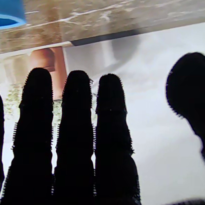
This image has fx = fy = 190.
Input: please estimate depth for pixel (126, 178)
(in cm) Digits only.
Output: 9.5
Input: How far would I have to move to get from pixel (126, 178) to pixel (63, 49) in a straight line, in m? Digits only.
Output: 0.529
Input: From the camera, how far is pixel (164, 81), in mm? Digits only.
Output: 601
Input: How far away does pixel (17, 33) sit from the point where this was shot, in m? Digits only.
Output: 0.310
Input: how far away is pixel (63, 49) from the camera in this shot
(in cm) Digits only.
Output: 56.7
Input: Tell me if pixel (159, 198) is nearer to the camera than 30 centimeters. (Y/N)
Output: N
